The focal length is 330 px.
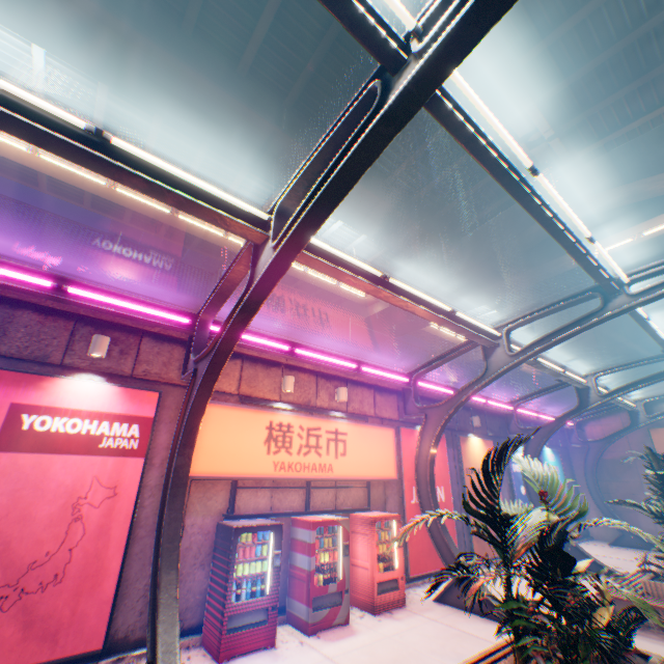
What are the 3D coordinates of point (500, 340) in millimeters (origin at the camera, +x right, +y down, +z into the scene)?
(4662, 244, 9180)

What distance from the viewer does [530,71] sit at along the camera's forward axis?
11.3 m

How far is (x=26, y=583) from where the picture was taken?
17.0ft

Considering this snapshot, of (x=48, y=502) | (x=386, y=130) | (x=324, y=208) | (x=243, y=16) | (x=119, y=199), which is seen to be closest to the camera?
(x=386, y=130)

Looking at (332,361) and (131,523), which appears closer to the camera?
(131,523)

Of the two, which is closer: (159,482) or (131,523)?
(131,523)

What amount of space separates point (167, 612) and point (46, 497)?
2925mm

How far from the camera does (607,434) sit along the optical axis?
17.9m

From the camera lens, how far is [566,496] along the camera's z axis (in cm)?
531

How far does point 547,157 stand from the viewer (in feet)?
97.5

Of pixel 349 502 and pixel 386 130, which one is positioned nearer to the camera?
pixel 386 130

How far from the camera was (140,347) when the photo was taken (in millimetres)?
7336

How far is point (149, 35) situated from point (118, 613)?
1366 cm

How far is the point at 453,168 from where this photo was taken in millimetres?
14406

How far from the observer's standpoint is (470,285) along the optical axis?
18672mm

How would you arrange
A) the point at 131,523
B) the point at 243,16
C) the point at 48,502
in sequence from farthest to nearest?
the point at 243,16
the point at 131,523
the point at 48,502

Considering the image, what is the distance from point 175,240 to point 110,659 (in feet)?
60.4

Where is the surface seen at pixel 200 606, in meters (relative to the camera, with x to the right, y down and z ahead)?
(-2.61, 5.46, 6.60)

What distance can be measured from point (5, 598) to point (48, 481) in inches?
63.1

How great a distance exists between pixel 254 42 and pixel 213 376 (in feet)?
34.9

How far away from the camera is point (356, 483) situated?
388 inches

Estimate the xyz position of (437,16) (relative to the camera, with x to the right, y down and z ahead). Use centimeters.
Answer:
(100, -299, 314)

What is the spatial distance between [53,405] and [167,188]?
15.3 feet
